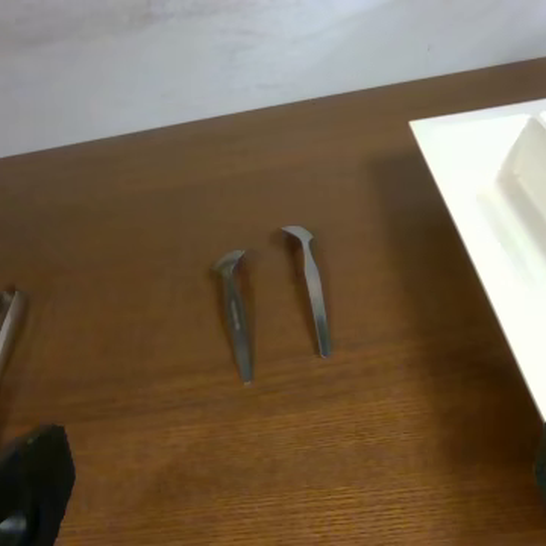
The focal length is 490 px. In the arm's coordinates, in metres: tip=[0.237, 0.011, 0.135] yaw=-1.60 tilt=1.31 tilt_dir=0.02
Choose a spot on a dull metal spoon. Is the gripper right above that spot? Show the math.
Dull metal spoon: pixel (226, 263)
Spot straight below the gripper: below the picture
Gap right in the picture ≈ -0.087 m
Gap up in the picture ≈ 0.239 m
Picture right, in the arm's axes = (cos(yaw), sin(yaw)) = (cos(-1.60), sin(-1.60)) = (-0.029, -1.000)
Picture up, in the arm's axes = (-sin(yaw), cos(yaw)) = (1.000, -0.029)
Move = gap right · picture right + gap up · picture up = -0.087 · (-0.029, -1.000) + 0.239 · (1.000, -0.029) = (0.242, 0.080) m
New position = tip + move = (0.237, 0.011) + (0.242, 0.080) = (0.479, 0.091) m
Length of the move = √(0.242² + 0.080²) = 0.255 m
Lined up (within 0.02 m)? 0.255 ≥ 0.02, so no
